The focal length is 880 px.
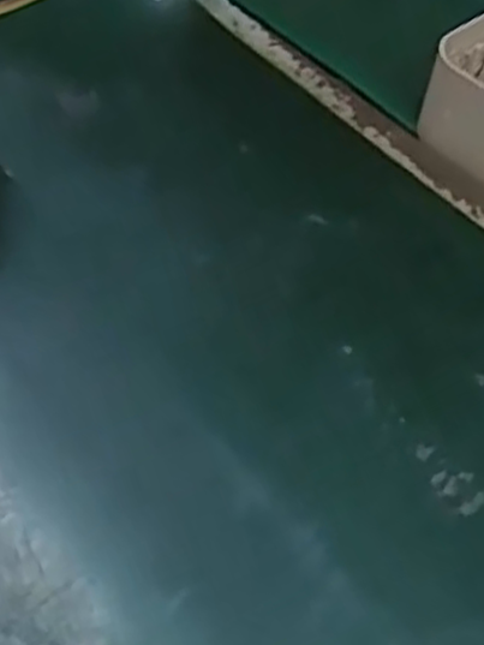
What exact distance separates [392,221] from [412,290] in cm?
5.0

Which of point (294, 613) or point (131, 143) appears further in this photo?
point (131, 143)

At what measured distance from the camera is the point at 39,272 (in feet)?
1.432

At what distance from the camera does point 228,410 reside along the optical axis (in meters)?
0.397

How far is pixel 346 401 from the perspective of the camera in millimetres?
407

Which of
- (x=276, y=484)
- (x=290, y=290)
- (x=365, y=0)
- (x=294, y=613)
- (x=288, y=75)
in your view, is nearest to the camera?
(x=294, y=613)

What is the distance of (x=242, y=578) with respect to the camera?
349 millimetres

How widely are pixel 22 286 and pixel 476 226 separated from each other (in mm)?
244

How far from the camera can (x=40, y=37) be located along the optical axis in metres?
0.564

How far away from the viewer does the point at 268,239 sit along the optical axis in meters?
0.460

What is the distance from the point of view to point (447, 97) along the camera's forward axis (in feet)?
1.659

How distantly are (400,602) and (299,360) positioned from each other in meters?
0.121

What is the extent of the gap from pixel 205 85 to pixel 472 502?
0.301 metres

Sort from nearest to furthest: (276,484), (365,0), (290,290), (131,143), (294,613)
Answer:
1. (294,613)
2. (276,484)
3. (290,290)
4. (131,143)
5. (365,0)

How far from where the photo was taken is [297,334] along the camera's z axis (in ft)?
1.392

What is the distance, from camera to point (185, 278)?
17.32 inches

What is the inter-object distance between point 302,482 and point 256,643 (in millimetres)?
73

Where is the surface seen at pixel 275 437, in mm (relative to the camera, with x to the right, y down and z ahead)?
(15, 52, 391)

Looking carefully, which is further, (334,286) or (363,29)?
(363,29)

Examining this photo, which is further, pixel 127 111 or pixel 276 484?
pixel 127 111

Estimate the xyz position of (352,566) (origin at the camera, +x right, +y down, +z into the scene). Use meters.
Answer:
(0.045, 0.099, 0.356)

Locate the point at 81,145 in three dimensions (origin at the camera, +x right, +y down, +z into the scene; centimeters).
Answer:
(-9.2, -10.1, 50.2)

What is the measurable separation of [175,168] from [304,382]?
0.510 feet
